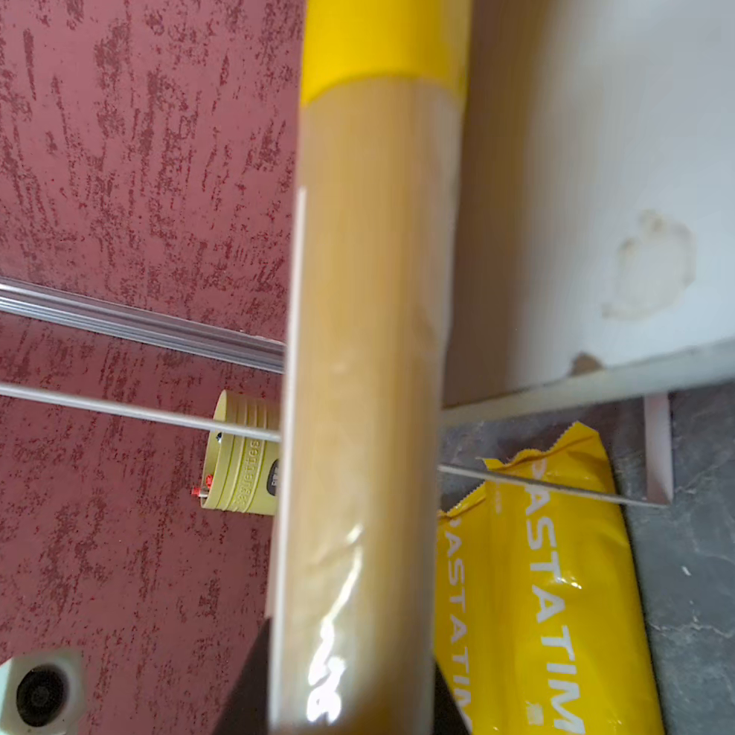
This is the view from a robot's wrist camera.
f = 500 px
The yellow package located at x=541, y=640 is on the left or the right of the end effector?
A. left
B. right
B
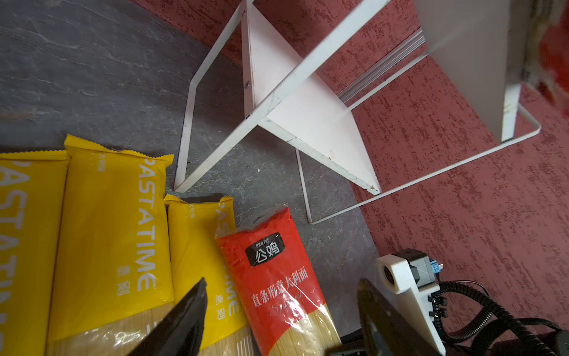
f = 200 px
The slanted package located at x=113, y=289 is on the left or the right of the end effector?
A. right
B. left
B
